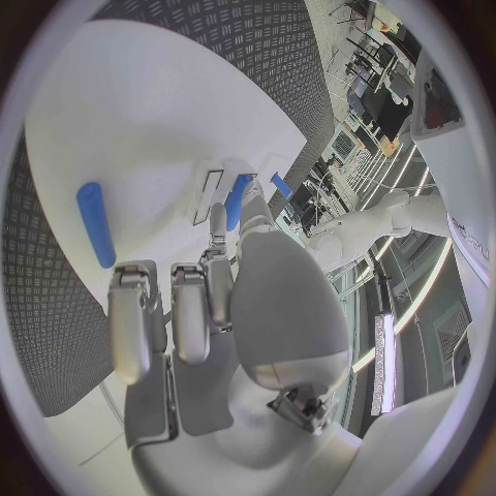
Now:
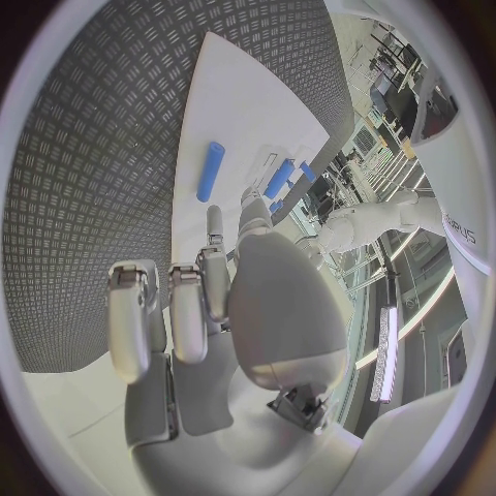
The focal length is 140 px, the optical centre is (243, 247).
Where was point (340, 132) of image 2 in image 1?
[319, 135]
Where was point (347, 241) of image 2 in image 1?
[336, 258]
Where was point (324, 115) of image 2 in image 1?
[298, 111]
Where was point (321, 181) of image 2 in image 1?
[303, 189]
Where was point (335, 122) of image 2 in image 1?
[313, 122]
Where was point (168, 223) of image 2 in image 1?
[90, 289]
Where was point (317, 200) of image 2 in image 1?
[300, 209]
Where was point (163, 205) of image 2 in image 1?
[71, 274]
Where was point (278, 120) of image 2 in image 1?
[217, 118]
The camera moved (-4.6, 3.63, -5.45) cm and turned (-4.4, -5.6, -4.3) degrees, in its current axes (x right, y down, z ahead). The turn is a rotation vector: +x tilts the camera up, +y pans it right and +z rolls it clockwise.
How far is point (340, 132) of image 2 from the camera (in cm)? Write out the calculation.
In image 1: (319, 135)
Lens distortion: too large to triangulate
Estimated depth ~ 31.7 cm
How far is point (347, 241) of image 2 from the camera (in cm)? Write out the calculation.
In image 1: (336, 258)
Lens distortion: too large to triangulate
Estimated depth ~ 33.6 cm
